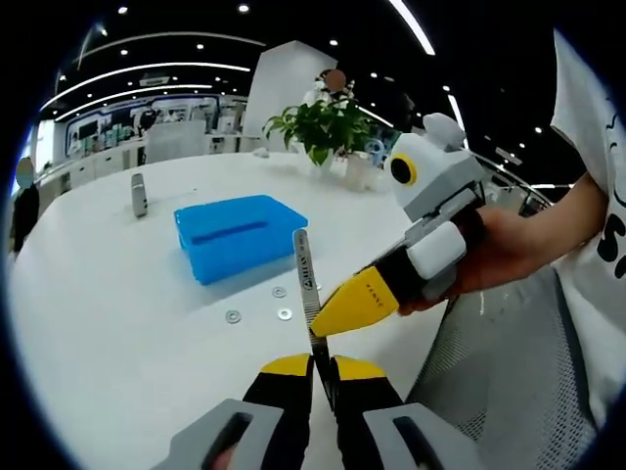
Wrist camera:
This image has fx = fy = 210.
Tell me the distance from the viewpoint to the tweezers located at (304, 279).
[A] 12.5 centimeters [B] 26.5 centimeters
[A]
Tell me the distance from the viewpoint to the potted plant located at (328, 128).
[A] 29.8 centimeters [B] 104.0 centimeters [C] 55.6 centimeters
[C]
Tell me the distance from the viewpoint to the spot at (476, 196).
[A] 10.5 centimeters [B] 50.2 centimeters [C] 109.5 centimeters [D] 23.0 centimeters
[A]
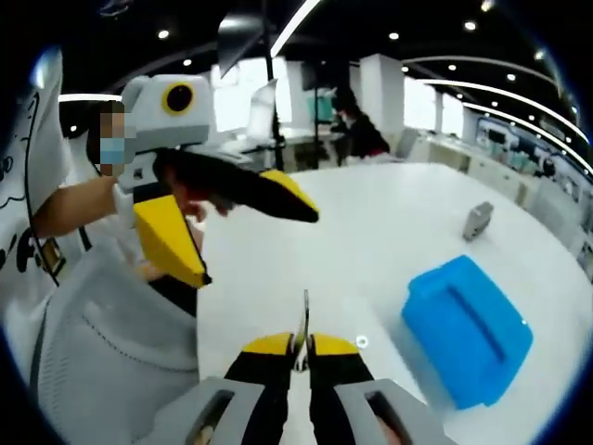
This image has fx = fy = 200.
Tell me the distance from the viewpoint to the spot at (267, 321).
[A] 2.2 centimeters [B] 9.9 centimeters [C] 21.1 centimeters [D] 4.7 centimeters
[C]
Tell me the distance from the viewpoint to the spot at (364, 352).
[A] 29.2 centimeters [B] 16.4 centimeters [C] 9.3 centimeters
[B]
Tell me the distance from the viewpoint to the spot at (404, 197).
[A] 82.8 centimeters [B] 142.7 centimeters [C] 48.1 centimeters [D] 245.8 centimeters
[C]
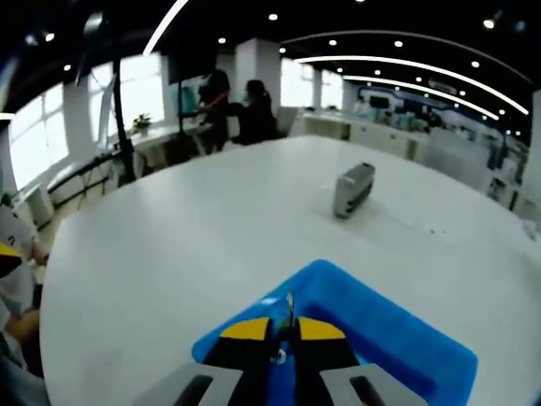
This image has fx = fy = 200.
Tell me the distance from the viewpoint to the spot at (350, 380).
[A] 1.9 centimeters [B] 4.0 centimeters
[B]
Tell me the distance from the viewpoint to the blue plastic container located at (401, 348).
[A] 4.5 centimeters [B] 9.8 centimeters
[B]
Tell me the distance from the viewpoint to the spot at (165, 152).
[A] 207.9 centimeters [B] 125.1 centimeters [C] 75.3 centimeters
[A]
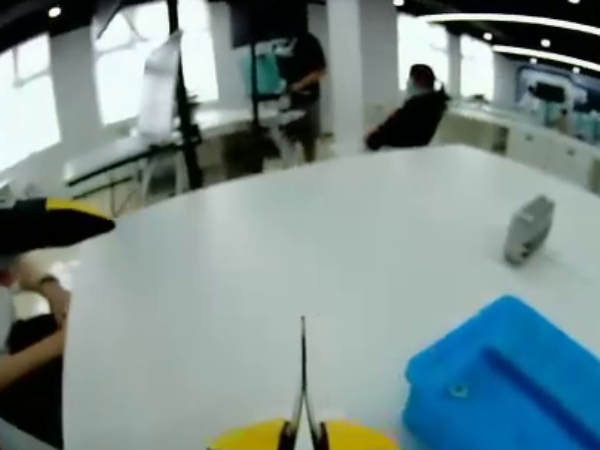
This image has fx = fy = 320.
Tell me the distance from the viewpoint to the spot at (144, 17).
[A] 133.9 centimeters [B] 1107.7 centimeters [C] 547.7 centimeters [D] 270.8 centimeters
[D]
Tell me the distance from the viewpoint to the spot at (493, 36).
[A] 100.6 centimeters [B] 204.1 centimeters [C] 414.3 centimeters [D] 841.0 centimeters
[C]
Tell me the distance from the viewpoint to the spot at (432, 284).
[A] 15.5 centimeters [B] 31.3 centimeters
[B]
